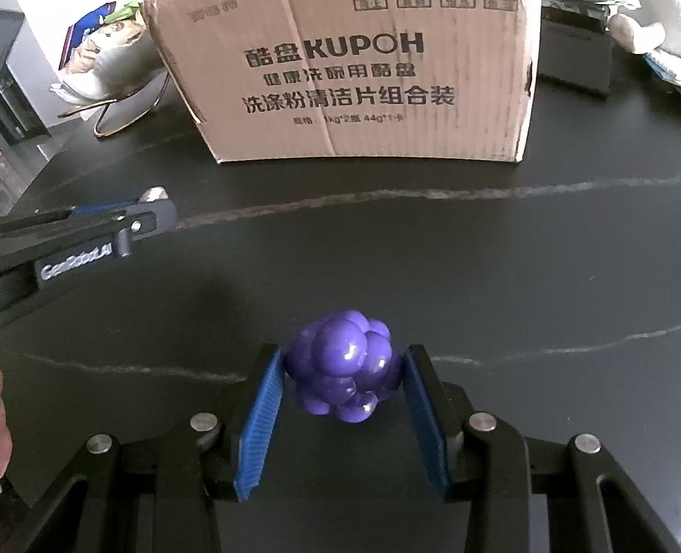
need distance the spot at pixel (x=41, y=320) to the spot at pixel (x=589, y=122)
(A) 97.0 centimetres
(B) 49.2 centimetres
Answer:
(B)
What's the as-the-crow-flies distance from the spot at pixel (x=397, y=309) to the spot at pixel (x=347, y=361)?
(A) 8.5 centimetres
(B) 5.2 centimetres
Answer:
(A)
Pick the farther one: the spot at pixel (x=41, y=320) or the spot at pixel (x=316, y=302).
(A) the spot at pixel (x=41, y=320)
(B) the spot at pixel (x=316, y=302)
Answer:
(A)
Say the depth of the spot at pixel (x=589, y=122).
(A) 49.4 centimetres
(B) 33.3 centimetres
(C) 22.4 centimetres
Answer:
(C)
